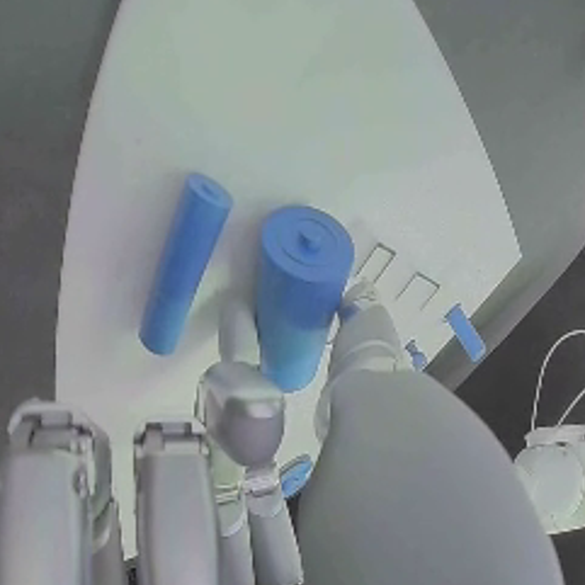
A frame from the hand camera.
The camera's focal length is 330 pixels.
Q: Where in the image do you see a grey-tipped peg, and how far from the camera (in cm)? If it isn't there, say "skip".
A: skip
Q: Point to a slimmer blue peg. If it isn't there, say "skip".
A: (183,260)
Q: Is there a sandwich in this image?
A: No.
